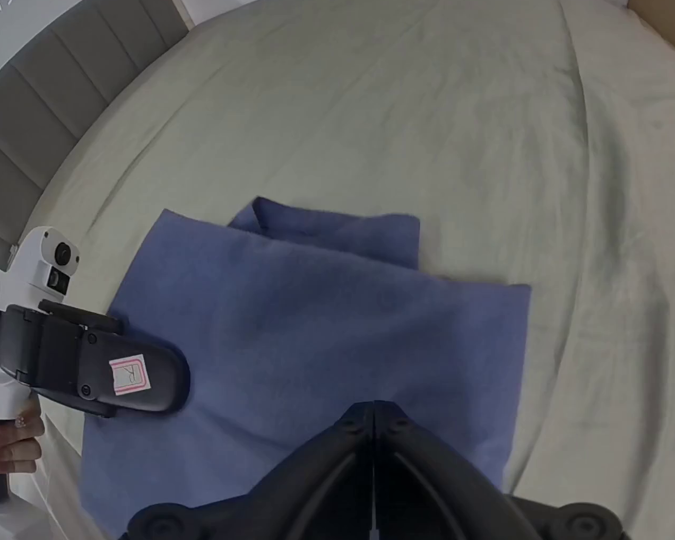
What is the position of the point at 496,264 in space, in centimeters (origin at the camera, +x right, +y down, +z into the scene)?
(8.8, -0.4, 15.3)

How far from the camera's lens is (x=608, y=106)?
0.567 ft

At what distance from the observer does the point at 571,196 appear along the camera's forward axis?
0.16 m

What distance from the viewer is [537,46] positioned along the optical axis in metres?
0.25

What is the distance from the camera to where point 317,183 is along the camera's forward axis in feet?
0.70

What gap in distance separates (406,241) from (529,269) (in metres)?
0.07

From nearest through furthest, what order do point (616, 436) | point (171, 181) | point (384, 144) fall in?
point (616, 436) < point (384, 144) < point (171, 181)

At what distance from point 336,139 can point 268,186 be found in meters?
0.07

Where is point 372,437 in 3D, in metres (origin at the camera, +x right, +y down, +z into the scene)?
(0.009, 0.050, 0.081)

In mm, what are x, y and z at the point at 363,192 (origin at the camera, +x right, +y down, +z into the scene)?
(17, -52, 198)

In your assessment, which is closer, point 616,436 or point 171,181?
point 616,436

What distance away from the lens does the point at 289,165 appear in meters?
0.23

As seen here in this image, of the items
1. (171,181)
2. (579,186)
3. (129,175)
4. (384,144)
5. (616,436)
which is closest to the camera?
(616,436)

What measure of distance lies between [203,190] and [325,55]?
23.0 centimetres

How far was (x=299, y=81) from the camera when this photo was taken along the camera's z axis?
0.30 m

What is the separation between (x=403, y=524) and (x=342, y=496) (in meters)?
0.02

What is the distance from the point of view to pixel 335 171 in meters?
0.21

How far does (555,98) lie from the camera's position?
0.20m

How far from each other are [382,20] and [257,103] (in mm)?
246

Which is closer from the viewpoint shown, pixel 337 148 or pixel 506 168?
pixel 506 168

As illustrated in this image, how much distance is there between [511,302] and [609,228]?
9.4cm

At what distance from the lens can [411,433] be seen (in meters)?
0.08

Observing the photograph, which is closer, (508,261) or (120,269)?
(508,261)
